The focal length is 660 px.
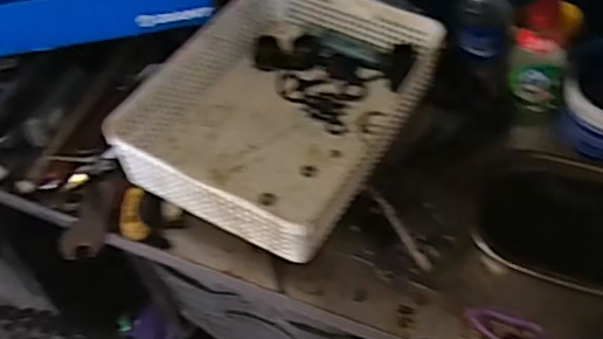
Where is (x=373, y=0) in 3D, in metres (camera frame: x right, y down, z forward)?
(0.085, -0.196, 0.779)

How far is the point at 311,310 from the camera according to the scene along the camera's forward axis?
66.7 centimetres

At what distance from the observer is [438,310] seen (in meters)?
0.636

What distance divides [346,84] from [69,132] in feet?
1.108

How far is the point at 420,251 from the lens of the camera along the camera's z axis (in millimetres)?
654

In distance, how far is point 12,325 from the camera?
0.879 metres

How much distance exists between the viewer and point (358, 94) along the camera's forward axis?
79.8 centimetres

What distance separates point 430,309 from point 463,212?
0.109m

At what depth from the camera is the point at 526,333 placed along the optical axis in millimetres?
610

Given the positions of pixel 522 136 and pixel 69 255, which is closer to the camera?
pixel 69 255

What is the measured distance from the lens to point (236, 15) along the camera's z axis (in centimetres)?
78.3

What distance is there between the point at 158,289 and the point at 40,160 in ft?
0.781

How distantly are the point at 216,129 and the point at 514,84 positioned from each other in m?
0.345

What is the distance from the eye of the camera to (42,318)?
899 mm

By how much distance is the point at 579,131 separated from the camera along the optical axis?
69.6cm

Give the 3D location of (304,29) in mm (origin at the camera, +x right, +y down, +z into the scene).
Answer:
(5, -177, 853)

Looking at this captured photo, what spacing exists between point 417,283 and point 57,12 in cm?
48.2

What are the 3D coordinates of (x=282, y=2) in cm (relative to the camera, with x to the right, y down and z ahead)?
(-2.3, -21.0, 85.0)

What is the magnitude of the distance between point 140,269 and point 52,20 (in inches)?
13.45
